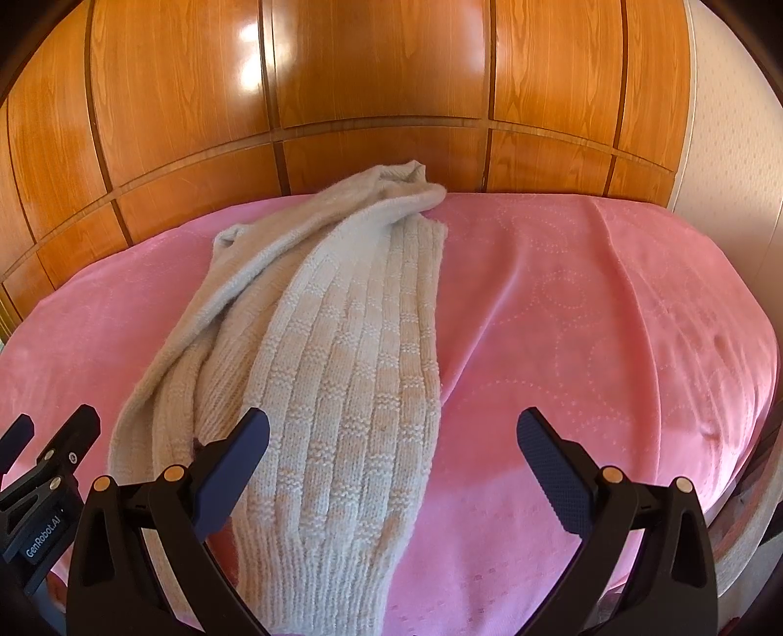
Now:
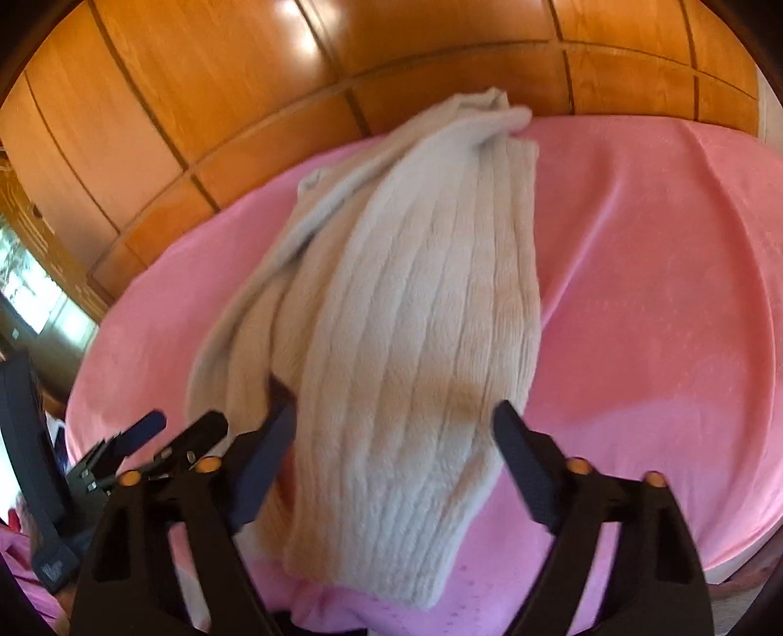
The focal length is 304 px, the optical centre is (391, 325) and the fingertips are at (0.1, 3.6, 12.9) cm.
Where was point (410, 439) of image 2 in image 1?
[335, 505]
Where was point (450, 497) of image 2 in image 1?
[375, 550]
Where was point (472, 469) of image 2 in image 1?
[390, 527]
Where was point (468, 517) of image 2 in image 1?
[392, 565]
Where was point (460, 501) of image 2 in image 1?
[384, 552]
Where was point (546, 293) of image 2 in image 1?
[446, 373]
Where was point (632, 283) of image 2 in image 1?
[523, 361]
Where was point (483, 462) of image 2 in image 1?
[399, 520]
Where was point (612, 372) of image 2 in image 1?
[504, 441]
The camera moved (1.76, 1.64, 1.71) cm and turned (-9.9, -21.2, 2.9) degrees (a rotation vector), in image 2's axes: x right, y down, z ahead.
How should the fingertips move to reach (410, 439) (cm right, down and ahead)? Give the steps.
Match in image 1: (335, 505)
Lens distortion: too large to triangulate
Depth ≈ 13.9 cm
Right of the camera ≈ 0.9 cm
Down from the camera ≈ 5.5 cm
From the fingertips = (right, down, depth) − fingertips = (0.9, 5.5, 13.9) − (0.1, 3.6, 12.9) = (0.8, 1.9, 1.0) cm
Between the fingers? no
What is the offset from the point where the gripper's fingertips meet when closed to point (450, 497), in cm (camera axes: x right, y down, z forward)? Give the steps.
Match in image 1: (375, 550)
Lens distortion: too large to triangulate
Depth ≈ 12.7 cm
Right of the camera ≈ 2.8 cm
Down from the camera ≈ 8.2 cm
From the fingertips = (right, down, depth) − fingertips = (2.8, 8.2, 12.7) − (0.1, 3.6, 12.9) = (2.7, 4.6, -0.2) cm
Between the fingers? no
